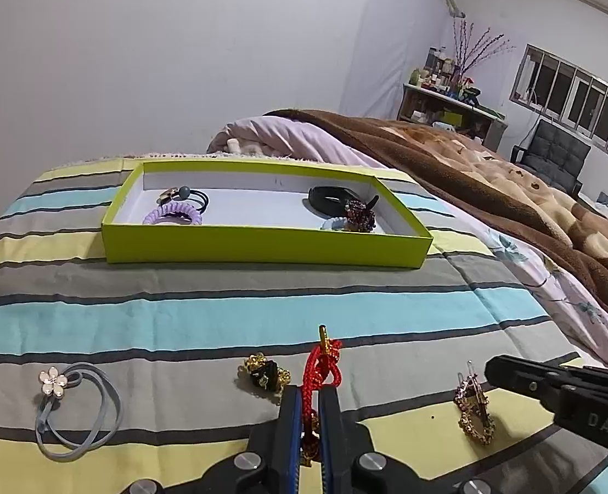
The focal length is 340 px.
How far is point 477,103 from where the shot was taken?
2152 mm

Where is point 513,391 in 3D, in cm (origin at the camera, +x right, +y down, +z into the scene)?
(12.4, 7.9, 15.7)

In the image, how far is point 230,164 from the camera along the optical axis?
373 mm

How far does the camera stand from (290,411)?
96 mm

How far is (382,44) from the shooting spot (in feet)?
6.218

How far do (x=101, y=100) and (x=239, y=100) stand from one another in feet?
2.089

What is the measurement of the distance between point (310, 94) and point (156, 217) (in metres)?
1.664

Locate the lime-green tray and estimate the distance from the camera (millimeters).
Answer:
[261, 248], 261 millimeters

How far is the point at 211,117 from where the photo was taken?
1392mm

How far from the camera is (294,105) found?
169.8 cm

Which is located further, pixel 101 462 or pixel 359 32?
pixel 359 32

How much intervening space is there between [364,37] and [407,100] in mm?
757

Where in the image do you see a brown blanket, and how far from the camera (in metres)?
(508,182), 0.825 metres

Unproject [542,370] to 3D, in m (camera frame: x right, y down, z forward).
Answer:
(0.135, 0.063, 0.145)

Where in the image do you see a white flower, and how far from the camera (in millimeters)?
(53, 382), 131 millimeters

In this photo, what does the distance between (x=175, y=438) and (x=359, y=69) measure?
7.099 feet

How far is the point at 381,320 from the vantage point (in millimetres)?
236

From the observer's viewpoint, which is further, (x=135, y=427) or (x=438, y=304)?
(x=438, y=304)

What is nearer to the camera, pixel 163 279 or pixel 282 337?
pixel 282 337

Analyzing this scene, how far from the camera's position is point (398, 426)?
0.532 feet
